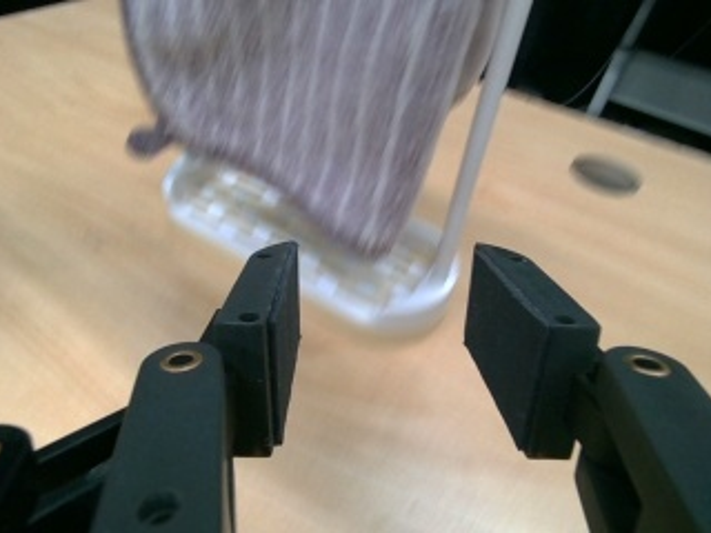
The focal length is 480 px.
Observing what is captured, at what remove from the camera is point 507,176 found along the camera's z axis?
343 mm

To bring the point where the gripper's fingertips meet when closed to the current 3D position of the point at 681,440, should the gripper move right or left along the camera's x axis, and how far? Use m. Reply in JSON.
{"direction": "right", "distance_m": 0.030}

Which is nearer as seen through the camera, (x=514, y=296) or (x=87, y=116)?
(x=514, y=296)

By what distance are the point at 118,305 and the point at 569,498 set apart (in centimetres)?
20.9

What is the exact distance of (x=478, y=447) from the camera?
7.64 inches

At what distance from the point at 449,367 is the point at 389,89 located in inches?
4.84

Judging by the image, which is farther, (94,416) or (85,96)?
(85,96)

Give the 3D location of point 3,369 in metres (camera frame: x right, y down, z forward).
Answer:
(-0.145, 0.043, 0.195)

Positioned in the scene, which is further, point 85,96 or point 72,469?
point 85,96

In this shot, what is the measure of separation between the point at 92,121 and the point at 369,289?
0.251 m

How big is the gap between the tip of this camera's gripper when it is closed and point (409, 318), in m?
0.103

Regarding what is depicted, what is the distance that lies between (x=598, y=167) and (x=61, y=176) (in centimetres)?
37.0

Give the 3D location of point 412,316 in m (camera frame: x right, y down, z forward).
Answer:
(0.025, 0.022, 0.211)

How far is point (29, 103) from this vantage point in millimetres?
349

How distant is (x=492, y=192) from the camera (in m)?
0.325

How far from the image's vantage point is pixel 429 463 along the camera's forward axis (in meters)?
0.187

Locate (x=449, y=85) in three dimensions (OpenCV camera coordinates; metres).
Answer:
(0.032, -0.061, 0.163)

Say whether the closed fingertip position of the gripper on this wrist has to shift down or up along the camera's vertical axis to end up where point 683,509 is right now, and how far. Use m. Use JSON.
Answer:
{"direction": "down", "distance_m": 0.017}

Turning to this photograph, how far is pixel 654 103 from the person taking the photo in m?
1.401

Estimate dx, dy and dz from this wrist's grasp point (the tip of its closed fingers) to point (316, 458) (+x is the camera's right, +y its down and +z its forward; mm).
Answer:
(-21, 67, 71)

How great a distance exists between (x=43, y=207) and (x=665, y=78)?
1.582m

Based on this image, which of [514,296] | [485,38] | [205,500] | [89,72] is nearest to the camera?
[205,500]

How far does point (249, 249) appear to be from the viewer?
0.241 metres

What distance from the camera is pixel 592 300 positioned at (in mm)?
262

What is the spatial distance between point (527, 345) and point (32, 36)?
1.726ft

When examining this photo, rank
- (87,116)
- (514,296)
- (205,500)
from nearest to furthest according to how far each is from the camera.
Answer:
(205,500), (514,296), (87,116)

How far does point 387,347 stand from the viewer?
223mm
